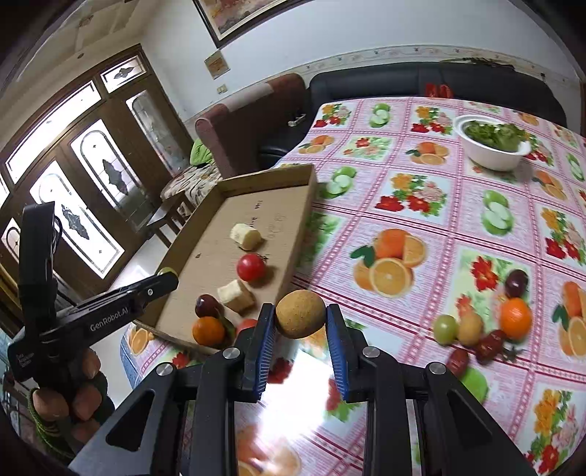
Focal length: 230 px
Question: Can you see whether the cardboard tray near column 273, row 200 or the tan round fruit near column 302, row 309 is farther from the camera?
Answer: cardboard tray

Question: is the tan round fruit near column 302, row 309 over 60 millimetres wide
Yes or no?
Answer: No

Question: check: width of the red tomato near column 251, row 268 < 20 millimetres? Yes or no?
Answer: No

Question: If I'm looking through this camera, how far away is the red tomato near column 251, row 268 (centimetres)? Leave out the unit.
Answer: 24.4

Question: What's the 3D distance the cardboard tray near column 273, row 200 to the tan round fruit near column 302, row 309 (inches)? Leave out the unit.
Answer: 11.1

